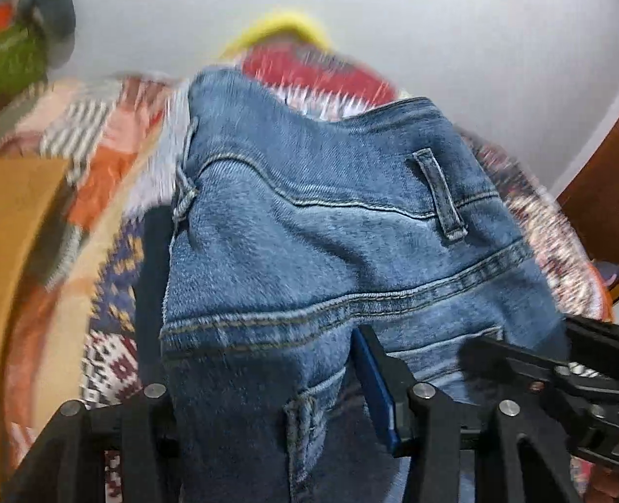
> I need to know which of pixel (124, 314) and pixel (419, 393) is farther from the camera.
Pixel (124, 314).
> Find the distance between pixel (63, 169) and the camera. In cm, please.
27.3 cm.
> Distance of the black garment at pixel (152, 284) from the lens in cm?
18.5 cm.
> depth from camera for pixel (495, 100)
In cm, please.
117.0 cm.
